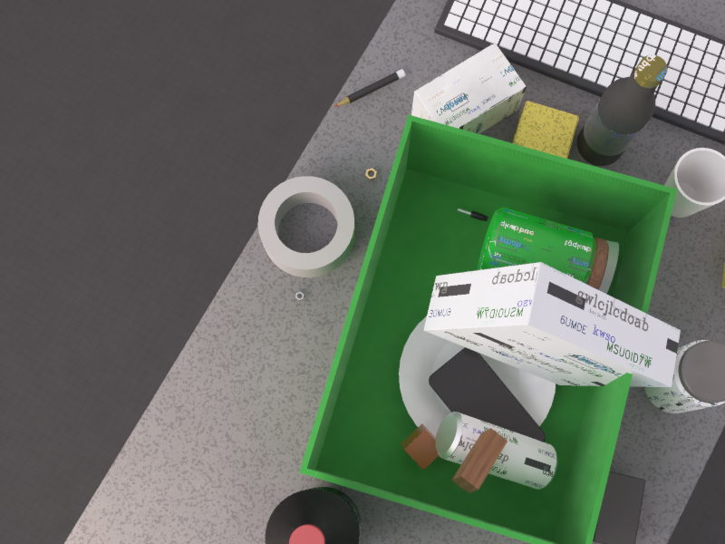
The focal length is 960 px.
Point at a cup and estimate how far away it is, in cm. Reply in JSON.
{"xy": [697, 181], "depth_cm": 118.9}
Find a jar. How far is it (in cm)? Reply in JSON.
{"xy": [693, 379], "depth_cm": 101.7}
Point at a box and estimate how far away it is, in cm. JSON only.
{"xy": [472, 92], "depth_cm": 115.4}
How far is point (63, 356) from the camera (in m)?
1.866
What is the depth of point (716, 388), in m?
1.015
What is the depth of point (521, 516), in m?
1.124
